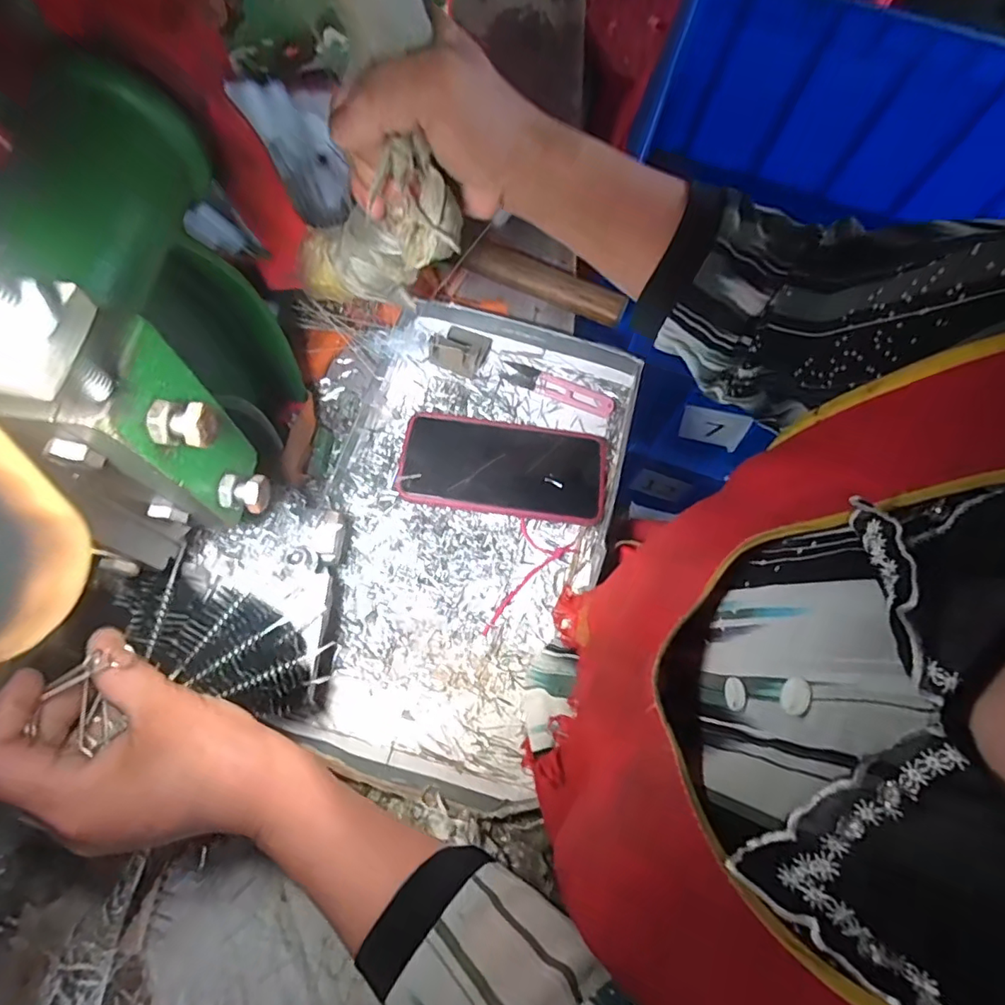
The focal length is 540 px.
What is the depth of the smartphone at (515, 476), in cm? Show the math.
Edge pixels: (401, 455), (607, 481)
Physical size across the line of sight ≈ 16.6 cm
Size in the image = √((607 - 401)² + (481 - 455)²) = 208 px
Depth = focal length × physical size / size in the image = 540 × 16.6 / 208 = 43.1 cm
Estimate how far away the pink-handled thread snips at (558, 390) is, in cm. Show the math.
Edge pixels: (504, 370), (614, 410)
Physical size across the line of sight ≈ 10.3 cm
Size in the image = √((614 - 504)² + (410 - 370)²) = 117 px
Depth = focal length × physical size / size in the image = 540 × 10.3 / 117 = 47.5 cm
